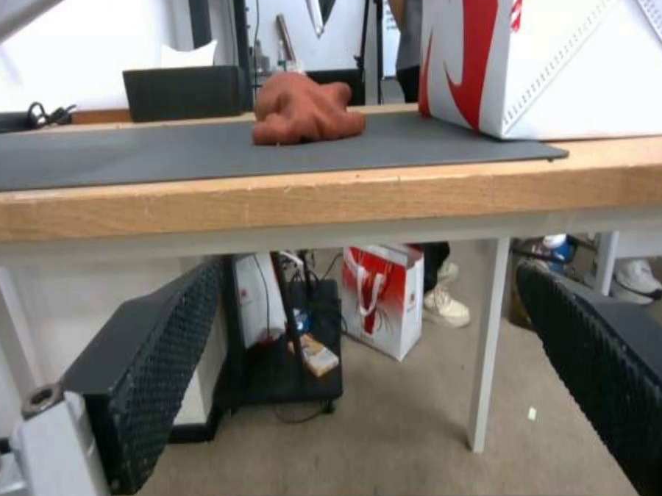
Of the spot at pixel <148, 311> and the spot at pixel <344, 173>, the camera is farther from the spot at pixel <344, 173>.
Of the spot at pixel <444, 80> and the spot at pixel <40, 341>, the camera is farther from the spot at pixel <40, 341>.
Of the spot at pixel <84, 405> and the spot at pixel <196, 207>, the camera is farther from the spot at pixel <196, 207>.
The spot at pixel <416, 375> sits 135.8 cm from the camera.
Taking depth into account, the spot at pixel <416, 375> and the spot at pixel <148, 311> are 137.4 cm apart.
The vector from the spot at pixel <40, 341> to the spot at pixel <84, 405> has a length of 132.6 cm.
